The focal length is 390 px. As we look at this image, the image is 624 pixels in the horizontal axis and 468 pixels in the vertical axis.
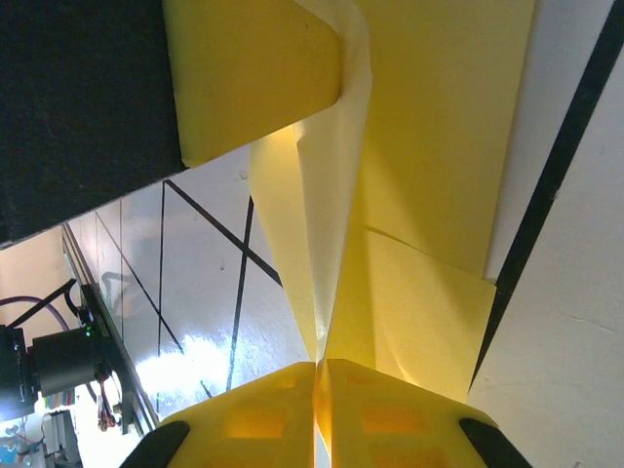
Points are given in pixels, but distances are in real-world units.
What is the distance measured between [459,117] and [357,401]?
0.062 metres

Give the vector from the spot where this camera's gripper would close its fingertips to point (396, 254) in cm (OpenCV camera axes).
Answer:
(2.0, -3.0, 0.7)

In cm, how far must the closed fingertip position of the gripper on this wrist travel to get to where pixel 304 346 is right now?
4.6

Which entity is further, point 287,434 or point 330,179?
point 330,179

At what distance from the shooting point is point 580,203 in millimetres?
67

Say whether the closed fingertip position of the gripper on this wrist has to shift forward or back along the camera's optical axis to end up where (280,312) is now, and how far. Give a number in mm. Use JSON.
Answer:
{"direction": "forward", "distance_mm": 55}

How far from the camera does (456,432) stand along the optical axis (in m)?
0.059

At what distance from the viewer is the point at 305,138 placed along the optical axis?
0.387ft

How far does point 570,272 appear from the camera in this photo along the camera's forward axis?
0.229ft

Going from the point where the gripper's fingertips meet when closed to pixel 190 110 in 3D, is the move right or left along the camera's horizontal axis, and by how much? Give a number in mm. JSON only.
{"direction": "left", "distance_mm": 21}

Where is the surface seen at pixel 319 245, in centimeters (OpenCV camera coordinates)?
(0.2, 0.2, 12.0)

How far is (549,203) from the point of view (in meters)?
0.071

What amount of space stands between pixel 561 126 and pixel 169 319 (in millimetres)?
246

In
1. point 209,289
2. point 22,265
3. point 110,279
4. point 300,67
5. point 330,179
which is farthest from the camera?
point 22,265

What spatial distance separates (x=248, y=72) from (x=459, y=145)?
0.047m

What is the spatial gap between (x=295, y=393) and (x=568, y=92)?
73mm

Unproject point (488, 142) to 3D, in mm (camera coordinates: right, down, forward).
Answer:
(36, -19, 78)

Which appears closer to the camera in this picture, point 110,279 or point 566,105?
point 566,105

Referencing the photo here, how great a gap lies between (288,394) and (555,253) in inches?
2.23

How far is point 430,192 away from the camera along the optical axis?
3.55 inches

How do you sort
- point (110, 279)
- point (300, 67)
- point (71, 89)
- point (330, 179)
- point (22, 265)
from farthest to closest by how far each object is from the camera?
point (22, 265) → point (110, 279) → point (330, 179) → point (300, 67) → point (71, 89)

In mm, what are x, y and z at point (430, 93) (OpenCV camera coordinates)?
(27, -33, 87)

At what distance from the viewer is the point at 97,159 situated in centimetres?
5.7

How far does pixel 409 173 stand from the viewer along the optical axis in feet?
0.308

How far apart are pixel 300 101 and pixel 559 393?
0.076 metres

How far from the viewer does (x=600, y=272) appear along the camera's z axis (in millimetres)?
66

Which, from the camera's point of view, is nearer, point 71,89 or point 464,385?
point 71,89
